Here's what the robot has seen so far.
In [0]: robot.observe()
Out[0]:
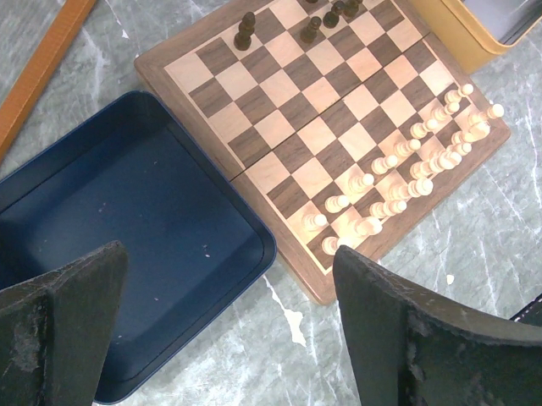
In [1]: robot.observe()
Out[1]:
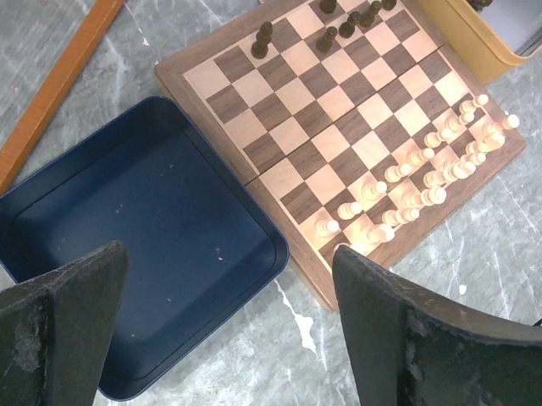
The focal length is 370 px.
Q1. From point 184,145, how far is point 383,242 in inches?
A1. about 8.4 in

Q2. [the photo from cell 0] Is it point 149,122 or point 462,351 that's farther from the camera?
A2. point 149,122

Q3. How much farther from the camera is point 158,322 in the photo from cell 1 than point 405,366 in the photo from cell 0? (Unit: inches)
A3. 9.4 in

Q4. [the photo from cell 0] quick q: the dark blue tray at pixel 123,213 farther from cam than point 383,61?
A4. no

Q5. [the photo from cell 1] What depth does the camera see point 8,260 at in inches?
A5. about 10.4 in

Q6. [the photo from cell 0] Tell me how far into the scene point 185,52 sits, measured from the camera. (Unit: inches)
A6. about 13.4 in

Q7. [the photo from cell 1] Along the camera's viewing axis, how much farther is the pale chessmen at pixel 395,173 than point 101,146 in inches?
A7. about 2.1 in

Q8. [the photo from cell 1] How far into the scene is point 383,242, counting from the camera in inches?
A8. about 14.1 in

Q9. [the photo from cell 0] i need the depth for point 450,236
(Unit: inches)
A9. about 16.1 in

